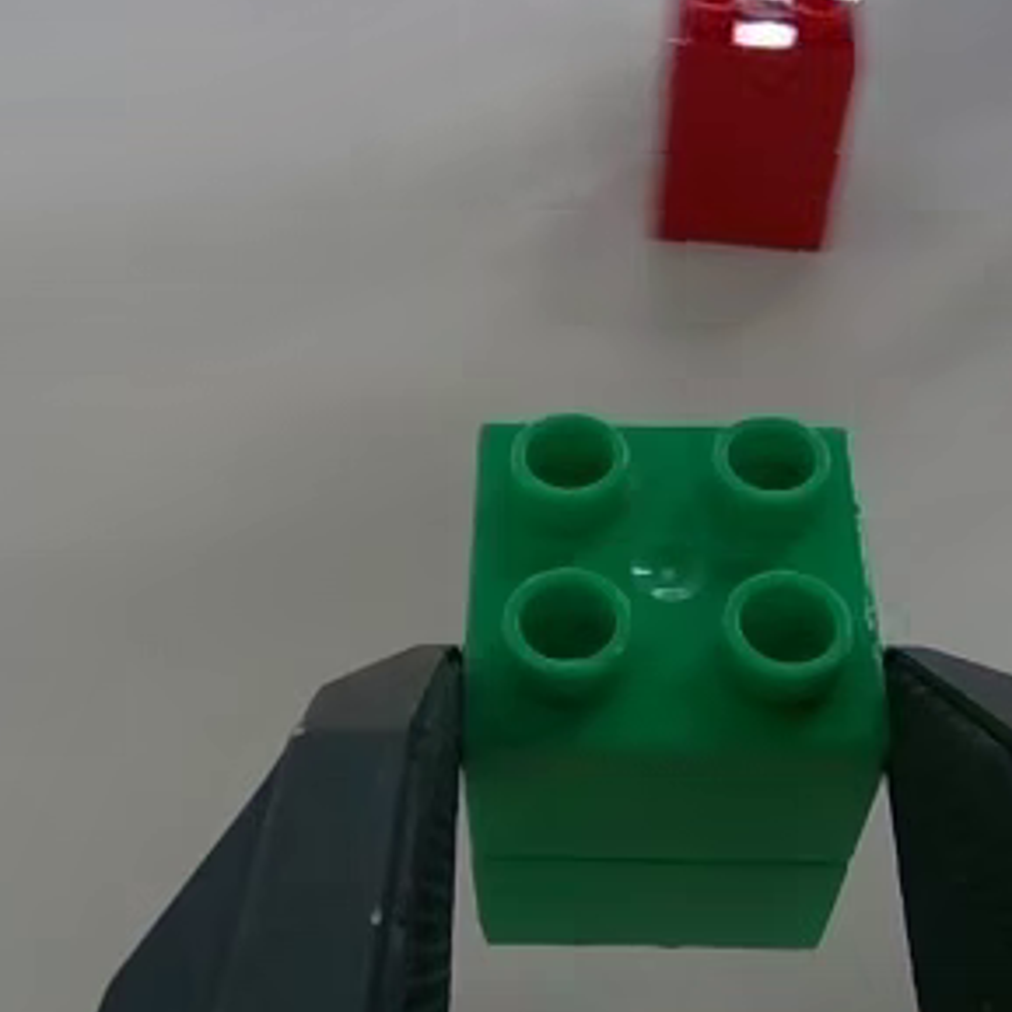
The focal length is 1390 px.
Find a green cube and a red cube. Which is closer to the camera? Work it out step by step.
Green cube: at (670, 621), depth ≈ 9.9 cm
Red cube: at (765, 26), depth ≈ 21.5 cm
Depths: 9.9 < 21.5
Closer: green cube
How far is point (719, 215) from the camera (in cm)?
23.1
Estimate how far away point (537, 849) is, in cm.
10.4
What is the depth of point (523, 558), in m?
0.103
